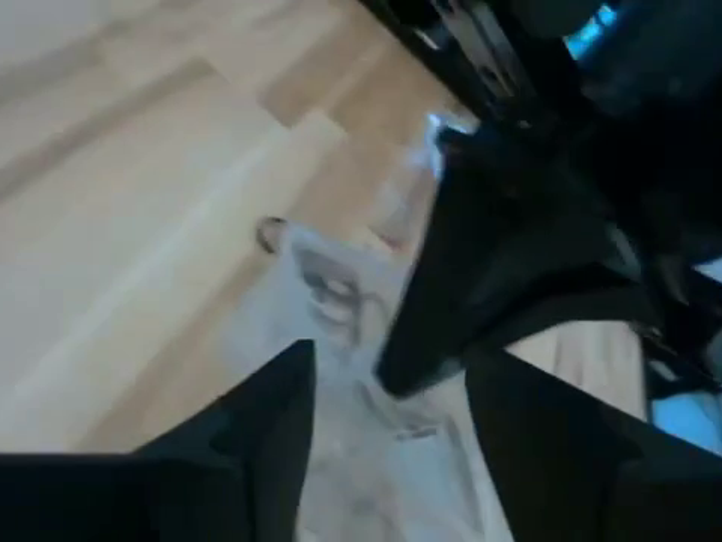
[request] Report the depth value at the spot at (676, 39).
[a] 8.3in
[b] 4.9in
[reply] [b] 4.9in
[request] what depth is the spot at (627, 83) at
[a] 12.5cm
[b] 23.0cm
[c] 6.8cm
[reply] [a] 12.5cm
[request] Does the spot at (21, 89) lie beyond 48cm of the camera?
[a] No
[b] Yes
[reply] [a] No
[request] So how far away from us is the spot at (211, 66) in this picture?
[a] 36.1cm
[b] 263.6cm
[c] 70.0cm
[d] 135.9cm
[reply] [a] 36.1cm
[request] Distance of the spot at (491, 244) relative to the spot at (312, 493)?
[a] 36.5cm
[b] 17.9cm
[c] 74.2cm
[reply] [b] 17.9cm
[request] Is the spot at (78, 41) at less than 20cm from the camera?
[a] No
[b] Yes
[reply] [a] No
